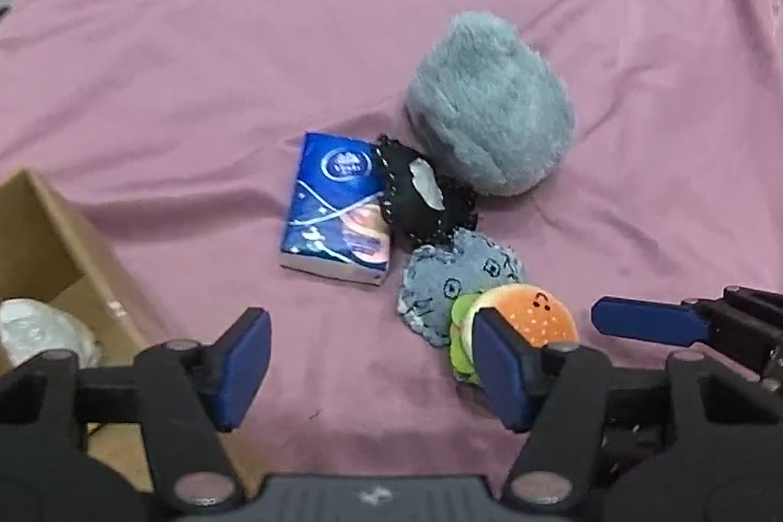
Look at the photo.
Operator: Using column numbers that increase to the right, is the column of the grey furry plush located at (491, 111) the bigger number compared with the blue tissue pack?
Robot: Yes.
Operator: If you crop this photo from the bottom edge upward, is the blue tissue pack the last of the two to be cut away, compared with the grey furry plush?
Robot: No.
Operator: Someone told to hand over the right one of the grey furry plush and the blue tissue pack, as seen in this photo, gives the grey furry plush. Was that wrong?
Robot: No.
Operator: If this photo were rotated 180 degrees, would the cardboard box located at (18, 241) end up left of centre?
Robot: No.
